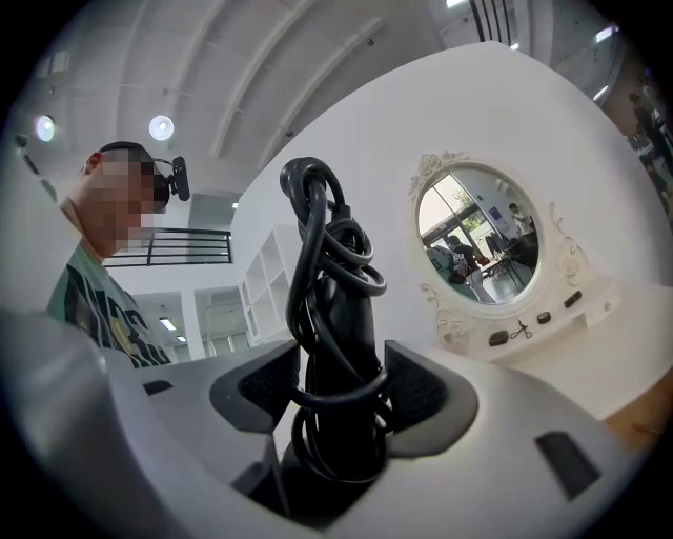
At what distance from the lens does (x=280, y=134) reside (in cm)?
360.0

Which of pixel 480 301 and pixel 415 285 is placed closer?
pixel 480 301

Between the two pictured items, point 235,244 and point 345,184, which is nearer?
point 345,184

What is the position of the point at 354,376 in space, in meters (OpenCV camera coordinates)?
(0.010, 0.071, 0.091)

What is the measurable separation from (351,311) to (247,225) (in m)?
2.567

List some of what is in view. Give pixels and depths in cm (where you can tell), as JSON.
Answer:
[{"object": "handle", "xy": [338, 346], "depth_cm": 9.6}, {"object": "oval mirror", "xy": [478, 232]}]

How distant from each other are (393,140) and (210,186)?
4.808 metres

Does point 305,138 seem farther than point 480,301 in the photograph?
Yes

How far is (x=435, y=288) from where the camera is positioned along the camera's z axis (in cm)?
57.3

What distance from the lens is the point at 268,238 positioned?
105.9cm

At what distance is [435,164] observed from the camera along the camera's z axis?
53.0 cm

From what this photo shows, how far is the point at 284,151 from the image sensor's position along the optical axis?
147.7cm

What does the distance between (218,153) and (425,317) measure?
225.64 inches

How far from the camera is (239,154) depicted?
3548 mm

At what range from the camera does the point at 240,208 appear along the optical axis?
2.511 metres

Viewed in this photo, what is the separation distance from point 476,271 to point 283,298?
1082 millimetres

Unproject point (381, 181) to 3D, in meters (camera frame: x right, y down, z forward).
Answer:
(0.216, -0.446, 0.760)

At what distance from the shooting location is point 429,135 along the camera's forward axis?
1.863 feet
